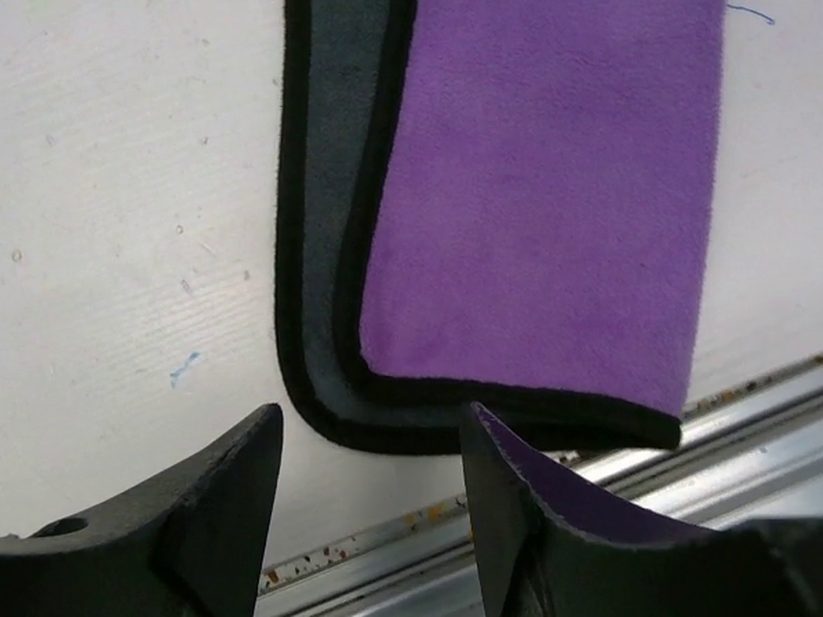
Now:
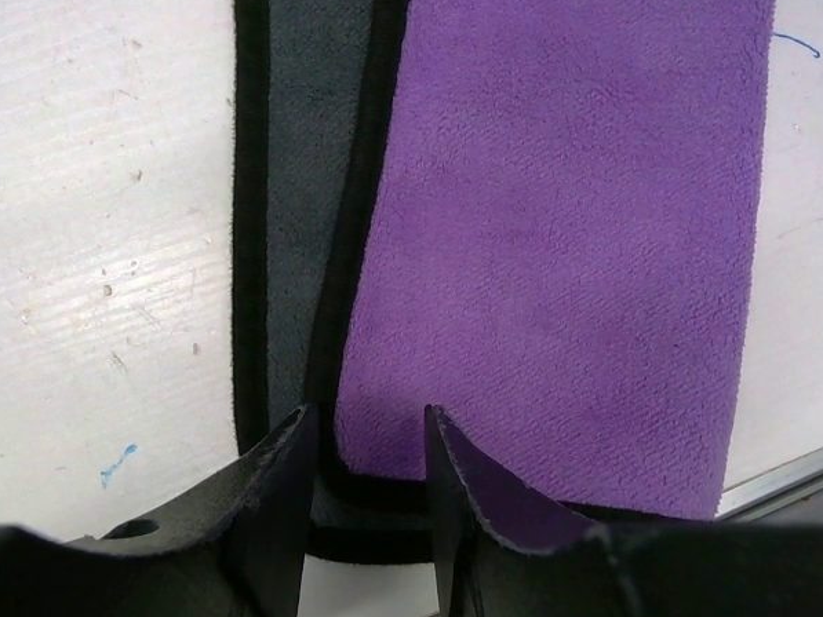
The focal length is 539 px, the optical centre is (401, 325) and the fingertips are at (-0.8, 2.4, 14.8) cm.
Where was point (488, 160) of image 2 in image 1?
[483, 118]
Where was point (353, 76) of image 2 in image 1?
[375, 57]
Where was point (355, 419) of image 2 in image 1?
[374, 325]
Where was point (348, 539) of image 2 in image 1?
[366, 430]
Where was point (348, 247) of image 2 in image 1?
[368, 187]
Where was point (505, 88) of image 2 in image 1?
[496, 60]
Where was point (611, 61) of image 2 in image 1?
[587, 35]
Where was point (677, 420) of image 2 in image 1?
[642, 325]
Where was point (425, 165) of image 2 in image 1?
[431, 123]
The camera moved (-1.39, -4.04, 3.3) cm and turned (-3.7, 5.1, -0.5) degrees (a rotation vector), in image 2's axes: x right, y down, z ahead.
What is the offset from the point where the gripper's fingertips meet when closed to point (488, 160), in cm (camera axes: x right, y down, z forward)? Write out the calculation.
Same point in image 1: (483, 118)
Lens distortion: small
With the camera's turn undone = (483, 118) rotated by (3.7, -5.1, 0.5) degrees = (438, 80)
Parallax in y = 80 − 160 = -80 px
Pixels from centre = 80 − 325 = -245 px
Depth = (focal length × move down − pixels from centre × move ahead) ÷ parallax = (539 × (-4.04) − (-245) × 3.3) ÷ (-80) = (-2177.56 − (-808.5)) ÷ (-80) = -1369.06 ÷ (-80) = 17.1 cm
Right of the camera = (x − centre x) × depth ÷ focal length = (488 − 401) × 17.1 ÷ 539 = 2.8 cm
Down from the camera = (y − centre y) × depth ÷ focal length = (160 − 325) × 17.1 ÷ 539 = -5.2 cm
Offset = (right, down, depth) − fingertips = (2.8, -5.2, 17.1) − (-0.8, 2.4, 14.8) = (3.6, -7.6, 2.3) cm
Is that point where the fingertips would close? no
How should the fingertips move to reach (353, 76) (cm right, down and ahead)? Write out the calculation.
Same point in image 1: (375, 57)
Lens distortion: small
With the camera's turn undone = (375, 57) rotated by (3.7, -5.1, 0.5) degrees = (327, 9)
Parallax in y = 9 − 76 = -67 px
Pixels from centre = 9 − 325 = -316 px
Depth = (focal length × move down − pixels from centre × move ahead) ÷ parallax = (539 × (-4.04) − (-316) × 3.3) ÷ (-67) = (-2177.56 − (-1042.8)) ÷ (-67) = -1134.76 ÷ (-67) = 16.9 cm
Right of the camera = (x − centre x) × depth ÷ focal length = (353 − 401) × 16.9 ÷ 539 = -1.5 cm
Down from the camera = (y − centre y) × depth ÷ focal length = (76 − 325) × 16.9 ÷ 539 = -7.8 cm
Offset = (right, down, depth) − fingertips = (-1.5, -7.8, 16.9) − (-0.8, 2.4, 14.8) = (-0.7, -10.2, 2.1) cm
Is that point where the fingertips would close? no
